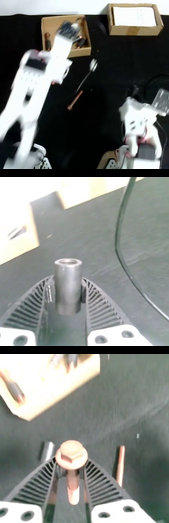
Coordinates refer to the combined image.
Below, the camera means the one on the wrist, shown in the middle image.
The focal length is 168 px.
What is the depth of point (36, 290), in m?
0.107
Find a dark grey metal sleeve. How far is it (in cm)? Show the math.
Position in the image: (68, 286)
Endpoints: (67, 315), (68, 258)
Size in the image = sqrt((68 - 67)^2 + (315 - 258)^2) = 57 px
Actual size: about 3.9 cm
Depth = focal length * actual size / size in the image = 168 * 3.9 / 57 = 11.5 cm
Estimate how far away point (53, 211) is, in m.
0.429
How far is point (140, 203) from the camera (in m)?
0.336
